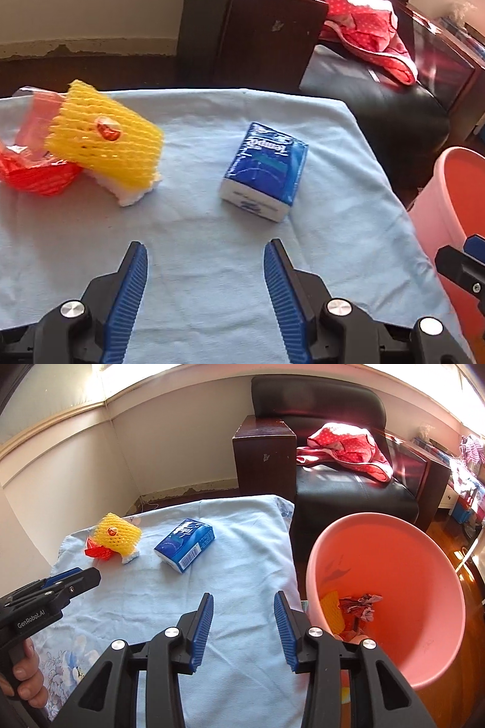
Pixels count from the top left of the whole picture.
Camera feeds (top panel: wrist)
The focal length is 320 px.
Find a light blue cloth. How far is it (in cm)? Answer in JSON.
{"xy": [56, 282], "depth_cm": 17.3}
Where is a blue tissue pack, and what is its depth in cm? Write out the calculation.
Pixel: (265, 171)
Endpoints: (234, 158), (298, 186)
Span in the image = √((298 - 234)² + (186 - 158)²) = 70 px
Actual span ≈ 5.2 cm
Distance from the camera = focal length × actual span / span in the image = 320 × 5.2 / 70 = 23.8 cm
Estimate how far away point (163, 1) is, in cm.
112.3
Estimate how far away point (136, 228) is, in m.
0.212
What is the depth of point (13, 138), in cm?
23.7
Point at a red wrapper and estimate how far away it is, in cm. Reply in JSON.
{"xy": [29, 170], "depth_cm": 18.2}
